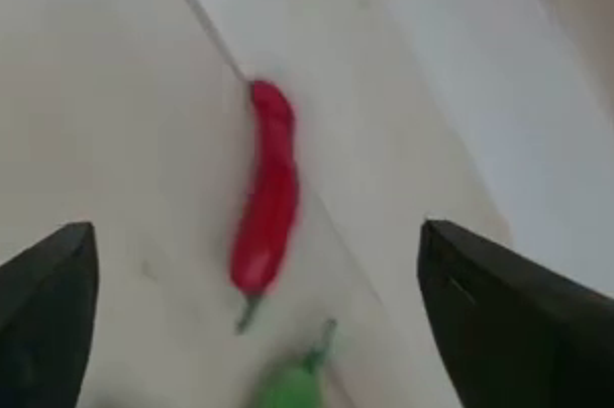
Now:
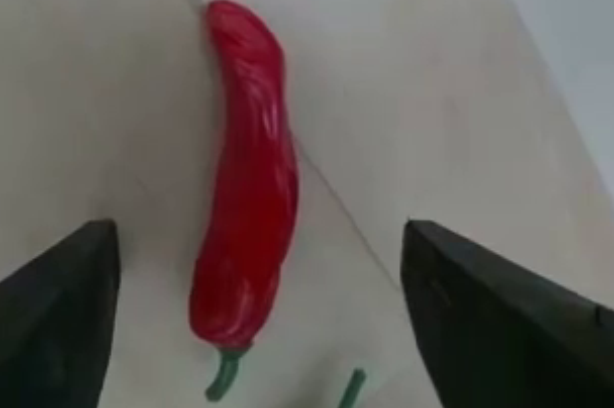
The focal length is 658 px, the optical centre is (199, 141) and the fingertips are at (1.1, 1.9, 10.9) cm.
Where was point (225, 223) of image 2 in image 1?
[253, 213]
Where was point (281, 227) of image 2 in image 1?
[288, 218]
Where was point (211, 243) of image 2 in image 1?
[245, 226]
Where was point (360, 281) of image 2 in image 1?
[334, 260]
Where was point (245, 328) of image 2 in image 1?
[265, 281]
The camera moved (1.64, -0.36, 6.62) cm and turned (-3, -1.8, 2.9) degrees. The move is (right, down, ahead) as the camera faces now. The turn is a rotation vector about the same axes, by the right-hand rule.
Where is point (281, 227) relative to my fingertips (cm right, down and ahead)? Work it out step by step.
Match in image 1: (288, 218)
Lens distortion: small
With the camera's turn undone = (288, 218) rotated by (3, 1.8, -2.9) degrees = (312, 178)
Disparity in y = 178 − 227 = -49 px
Pixels from centre = 178 − 141 = 37 px
Depth = (focal length × move down − pixels from centre × move ahead) / disparity = (658 × (-0.36) − 37 × 6.62) / (-49) = (-236.88 − 244.94) / (-49) = -481.82 / (-49) = 9.8 cm
Right of the camera = (x − centre x) × depth / focal length = (281 − 199) × 9.8 / 658 = 1.2 cm
Down from the camera = (y − centre y) × depth / focal length = (227 − 141) × 9.8 / 658 = 1.3 cm
From the fingertips = (right, down, depth) − fingertips = (1.2, 1.3, 9.8) − (1.1, 1.9, 10.9) = (0.1, -0.6, -1.1) cm
Between the fingers? yes
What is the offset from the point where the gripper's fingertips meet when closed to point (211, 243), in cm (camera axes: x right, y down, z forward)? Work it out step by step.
Match in image 1: (245, 226)
Lens distortion: small
With the camera's turn undone = (245, 226) rotated by (3, 1.8, -2.9) degrees = (269, 188)
Disparity in x = 269 − 211 = 58 px
Pixels from centre = 269 − 199 = 70 px
Depth = (focal length × move right − pixels from centre × move ahead) / disparity = (658 × 1.64 − 70 × 6.62) / 58 = (1079.12 − 463.4) / 58 = 615.72 / 58 = 10.6 cm
Right of the camera = (x − centre x) × depth / focal length = (211 − 199) × 10.6 / 658 = 0.2 cm
Down from the camera = (y − centre y) × depth / focal length = (243 − 141) × 10.6 / 658 = 1.6 cm
From the fingertips = (right, down, depth) − fingertips = (0.2, 1.6, 10.6) − (1.1, 1.9, 10.9) = (-0.9, -0.3, -0.3) cm
Between the fingers? yes
